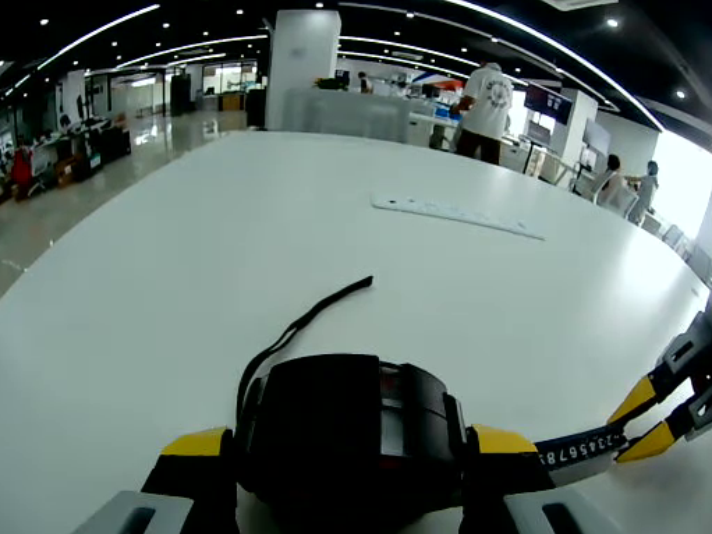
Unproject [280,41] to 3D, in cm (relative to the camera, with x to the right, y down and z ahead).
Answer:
(-134.0, -399.4, 398.1)

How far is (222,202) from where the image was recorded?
0.366 meters

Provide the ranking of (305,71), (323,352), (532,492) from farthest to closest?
(305,71), (323,352), (532,492)

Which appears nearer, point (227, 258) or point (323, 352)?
point (323, 352)

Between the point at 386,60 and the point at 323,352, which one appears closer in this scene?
the point at 323,352

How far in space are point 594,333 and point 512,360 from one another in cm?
14.0

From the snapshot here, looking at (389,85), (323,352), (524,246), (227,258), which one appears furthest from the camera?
(389,85)

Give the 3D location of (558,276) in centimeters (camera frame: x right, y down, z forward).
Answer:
(26.5, 0.8, 32.5)

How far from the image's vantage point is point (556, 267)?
347 millimetres

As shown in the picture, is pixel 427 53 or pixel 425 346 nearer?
pixel 425 346

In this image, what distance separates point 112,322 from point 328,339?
179mm

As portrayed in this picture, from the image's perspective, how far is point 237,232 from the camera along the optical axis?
0.306m

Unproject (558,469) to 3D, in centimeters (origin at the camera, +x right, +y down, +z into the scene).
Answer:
(12.0, 11.8, 11.4)

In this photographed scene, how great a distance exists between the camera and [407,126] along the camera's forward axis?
0.984 meters

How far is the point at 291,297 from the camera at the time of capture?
231mm

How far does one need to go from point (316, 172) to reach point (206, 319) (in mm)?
379

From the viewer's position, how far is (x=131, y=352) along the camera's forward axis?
0.523 ft

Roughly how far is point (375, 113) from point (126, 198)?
852mm

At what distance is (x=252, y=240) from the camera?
295 millimetres

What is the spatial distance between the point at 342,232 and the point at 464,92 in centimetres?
304.7

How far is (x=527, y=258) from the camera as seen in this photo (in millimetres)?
351

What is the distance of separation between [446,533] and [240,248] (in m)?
0.284

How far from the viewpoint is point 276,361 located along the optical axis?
0.583ft
